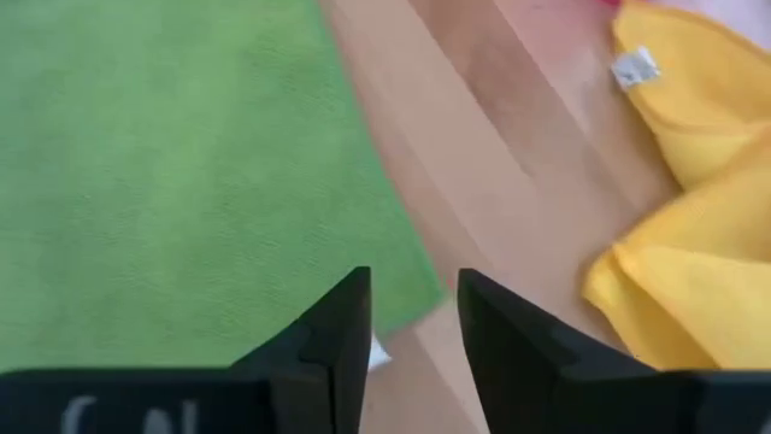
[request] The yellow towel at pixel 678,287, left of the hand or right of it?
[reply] Going by the photo, right.
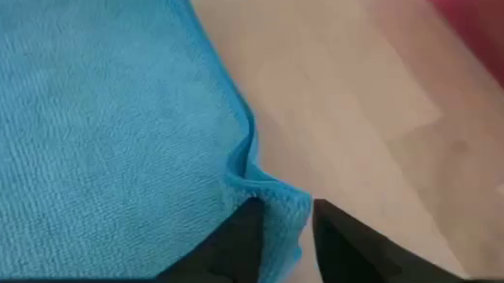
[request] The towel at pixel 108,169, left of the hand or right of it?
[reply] Going by the photo, left.
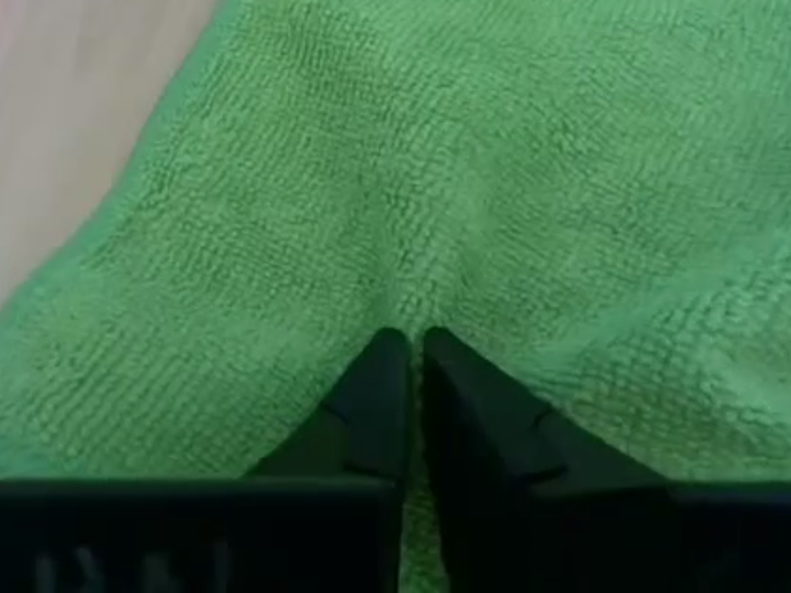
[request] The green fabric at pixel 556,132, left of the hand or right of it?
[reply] Going by the photo, right.
